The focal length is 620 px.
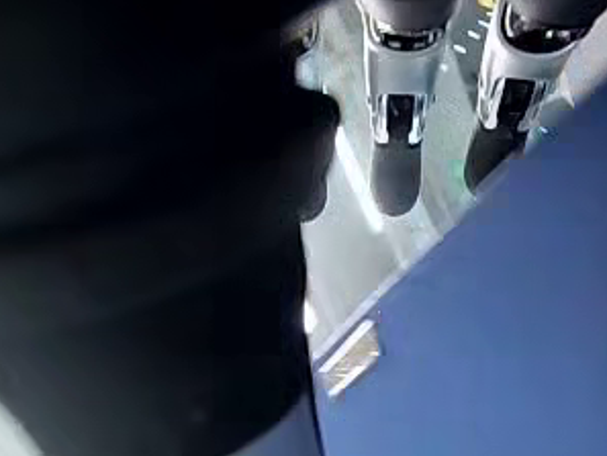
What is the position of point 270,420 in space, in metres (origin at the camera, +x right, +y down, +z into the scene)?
(-0.003, 0.019, 0.060)

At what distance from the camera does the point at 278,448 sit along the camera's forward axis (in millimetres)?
61

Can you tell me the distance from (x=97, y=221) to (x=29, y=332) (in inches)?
0.50

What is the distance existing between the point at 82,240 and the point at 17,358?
0.015 metres

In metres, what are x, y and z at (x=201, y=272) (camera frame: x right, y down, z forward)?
(-0.008, 0.004, 0.051)

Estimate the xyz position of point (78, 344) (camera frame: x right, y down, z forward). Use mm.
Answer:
(-19, 10, 52)

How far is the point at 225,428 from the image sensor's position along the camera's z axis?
57 millimetres

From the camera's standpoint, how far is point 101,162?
0.152 ft

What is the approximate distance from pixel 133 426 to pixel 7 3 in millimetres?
34

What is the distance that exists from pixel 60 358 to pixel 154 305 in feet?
0.035

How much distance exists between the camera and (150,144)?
4.7cm

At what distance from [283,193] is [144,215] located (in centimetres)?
1.4

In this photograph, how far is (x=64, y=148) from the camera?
0.149 ft

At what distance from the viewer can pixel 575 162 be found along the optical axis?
0.371ft

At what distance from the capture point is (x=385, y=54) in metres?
0.163

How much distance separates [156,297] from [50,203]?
1.0 cm

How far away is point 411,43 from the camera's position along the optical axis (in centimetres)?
15.5

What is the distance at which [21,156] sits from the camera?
0.046 metres
